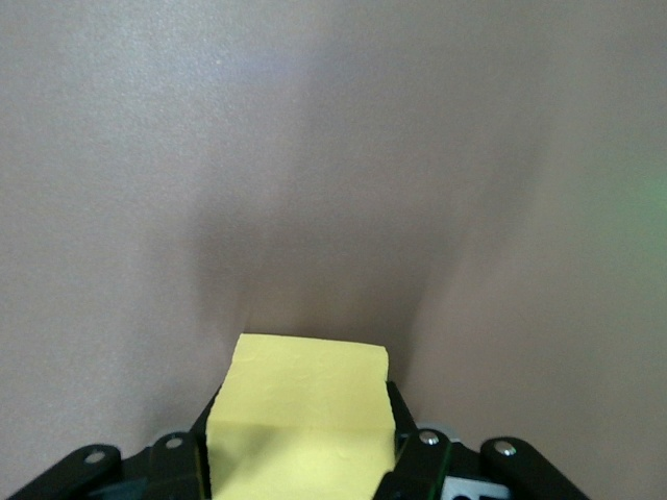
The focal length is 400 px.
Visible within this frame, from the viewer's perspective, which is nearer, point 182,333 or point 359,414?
point 359,414

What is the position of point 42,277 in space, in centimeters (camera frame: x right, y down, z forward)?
(-11.2, 1.0, 15.2)

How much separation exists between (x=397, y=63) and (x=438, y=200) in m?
0.061

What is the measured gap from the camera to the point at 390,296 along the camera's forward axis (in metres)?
0.184

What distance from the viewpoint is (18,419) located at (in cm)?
15.8

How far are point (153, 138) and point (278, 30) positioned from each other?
64 mm

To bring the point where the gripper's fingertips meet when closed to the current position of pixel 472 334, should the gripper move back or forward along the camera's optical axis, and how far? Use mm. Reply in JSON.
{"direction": "forward", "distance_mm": 33}

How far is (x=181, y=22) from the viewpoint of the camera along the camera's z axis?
0.149m

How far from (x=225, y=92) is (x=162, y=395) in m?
0.127

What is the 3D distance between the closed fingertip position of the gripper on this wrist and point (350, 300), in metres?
0.045

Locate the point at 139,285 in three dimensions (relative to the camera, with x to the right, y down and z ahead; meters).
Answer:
(-0.078, 0.014, 0.160)

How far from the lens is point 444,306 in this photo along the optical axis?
0.191 meters

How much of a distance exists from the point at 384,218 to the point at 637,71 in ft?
0.477

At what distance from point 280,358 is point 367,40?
13.1 cm

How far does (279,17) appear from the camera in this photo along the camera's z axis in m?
0.156

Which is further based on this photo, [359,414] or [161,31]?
[161,31]

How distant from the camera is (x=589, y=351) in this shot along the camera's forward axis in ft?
0.702

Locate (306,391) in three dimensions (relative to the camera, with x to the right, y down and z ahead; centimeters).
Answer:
(-0.9, 4.4, 12.6)

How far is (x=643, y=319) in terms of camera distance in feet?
0.717

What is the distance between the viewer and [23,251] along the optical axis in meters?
0.149

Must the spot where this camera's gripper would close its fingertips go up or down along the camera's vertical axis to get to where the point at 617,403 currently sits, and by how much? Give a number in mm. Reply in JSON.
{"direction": "down", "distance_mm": 25}

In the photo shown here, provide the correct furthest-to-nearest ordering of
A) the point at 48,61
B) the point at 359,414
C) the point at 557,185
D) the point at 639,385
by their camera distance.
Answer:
the point at 639,385
the point at 557,185
the point at 48,61
the point at 359,414

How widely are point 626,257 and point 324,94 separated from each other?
177mm

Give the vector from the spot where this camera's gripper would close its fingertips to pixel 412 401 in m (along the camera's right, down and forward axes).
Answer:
(0.048, 0.013, 0.031)

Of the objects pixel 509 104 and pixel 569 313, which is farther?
pixel 569 313

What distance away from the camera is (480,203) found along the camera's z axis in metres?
0.187

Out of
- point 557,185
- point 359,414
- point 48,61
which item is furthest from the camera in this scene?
point 557,185
